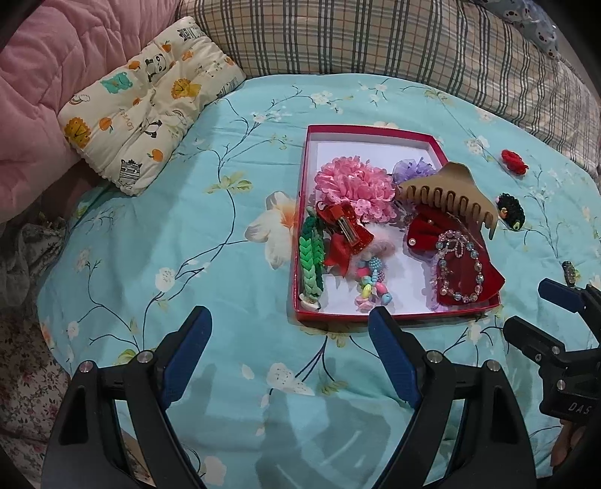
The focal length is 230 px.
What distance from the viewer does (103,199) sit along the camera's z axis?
0.347 metres

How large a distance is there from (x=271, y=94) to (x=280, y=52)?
138 mm

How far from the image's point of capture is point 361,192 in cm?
22.3

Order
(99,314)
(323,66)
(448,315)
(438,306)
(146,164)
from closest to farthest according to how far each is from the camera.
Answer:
(448,315), (438,306), (99,314), (146,164), (323,66)

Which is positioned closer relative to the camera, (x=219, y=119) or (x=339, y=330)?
(x=339, y=330)

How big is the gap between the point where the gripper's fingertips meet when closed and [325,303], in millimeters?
87

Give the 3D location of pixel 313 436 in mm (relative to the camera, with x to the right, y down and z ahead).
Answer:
(16, 125, 115)

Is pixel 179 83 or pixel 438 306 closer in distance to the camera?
pixel 438 306

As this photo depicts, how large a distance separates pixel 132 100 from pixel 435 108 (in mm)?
602

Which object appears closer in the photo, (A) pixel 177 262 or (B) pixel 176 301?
(B) pixel 176 301

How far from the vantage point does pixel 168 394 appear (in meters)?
0.060

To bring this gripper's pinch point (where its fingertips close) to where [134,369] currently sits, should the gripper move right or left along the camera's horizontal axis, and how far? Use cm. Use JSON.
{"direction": "left", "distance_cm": 5.4}

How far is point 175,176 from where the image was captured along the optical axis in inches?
13.63

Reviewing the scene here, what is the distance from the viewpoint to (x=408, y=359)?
0.226 feet

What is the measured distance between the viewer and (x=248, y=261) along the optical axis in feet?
0.795

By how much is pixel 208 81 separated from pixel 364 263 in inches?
20.22

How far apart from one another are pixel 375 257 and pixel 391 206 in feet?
0.218

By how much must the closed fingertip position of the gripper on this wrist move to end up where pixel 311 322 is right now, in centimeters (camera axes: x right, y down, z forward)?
(2.0, 3.3, 6.8)

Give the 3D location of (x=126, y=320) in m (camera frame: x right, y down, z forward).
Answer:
(-0.188, 0.085, 0.209)

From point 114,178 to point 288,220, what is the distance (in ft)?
1.092

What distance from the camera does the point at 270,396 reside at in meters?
0.143

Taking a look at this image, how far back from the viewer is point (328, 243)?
8.69 inches

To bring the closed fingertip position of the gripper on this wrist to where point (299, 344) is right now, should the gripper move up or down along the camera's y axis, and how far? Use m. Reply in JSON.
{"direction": "down", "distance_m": 0.046}

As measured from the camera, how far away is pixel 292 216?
0.263 metres

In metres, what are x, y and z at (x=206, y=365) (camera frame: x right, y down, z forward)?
(-0.075, 0.108, 0.182)

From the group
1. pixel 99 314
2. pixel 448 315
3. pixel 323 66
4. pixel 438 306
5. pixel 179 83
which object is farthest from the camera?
pixel 323 66

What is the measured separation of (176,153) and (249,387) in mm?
422
